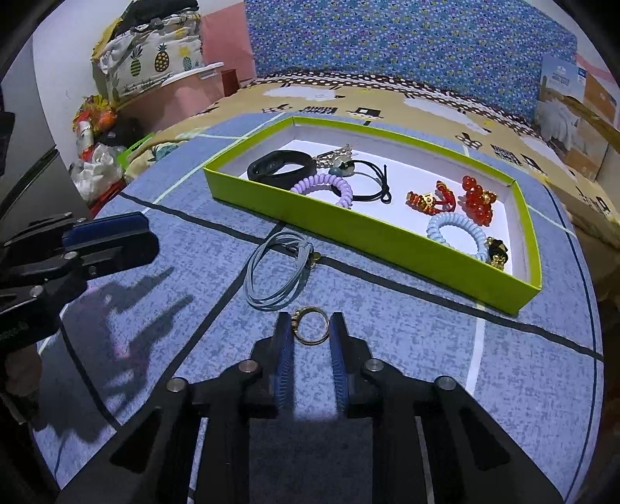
dist pixel x=367, y=240 to the lime-green tray at x=371, y=232 (inches):
0.3
pixel x=231, y=329 depth value (inches):
5.1
range to the lime-green tray at x=371, y=232 (inches):
5.5
lens-to-pixel x=357, y=154 distance (inches):
9.8
pixel x=196, y=87 range from camera (inches):
29.9
pixel x=357, y=154 distance from pixel x=231, y=329 (inches):
8.8
additional distance pixel x=285, y=93 beyond pixel x=435, y=321 (inches):
25.2
